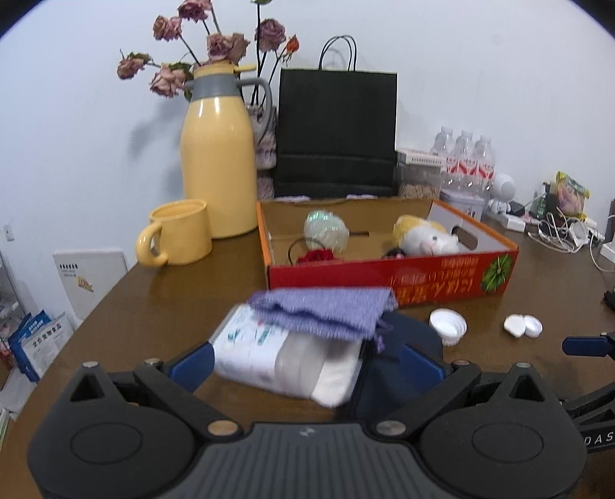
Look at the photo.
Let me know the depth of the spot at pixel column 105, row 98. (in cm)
56.8 cm
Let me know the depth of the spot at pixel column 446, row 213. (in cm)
45.9 cm
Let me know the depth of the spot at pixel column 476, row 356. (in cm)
24.2 cm
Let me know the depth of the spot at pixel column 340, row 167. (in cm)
58.6 cm
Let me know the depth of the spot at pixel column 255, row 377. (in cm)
19.5 cm
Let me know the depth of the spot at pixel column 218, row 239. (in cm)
48.5 cm
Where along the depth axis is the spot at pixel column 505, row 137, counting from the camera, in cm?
60.4 cm
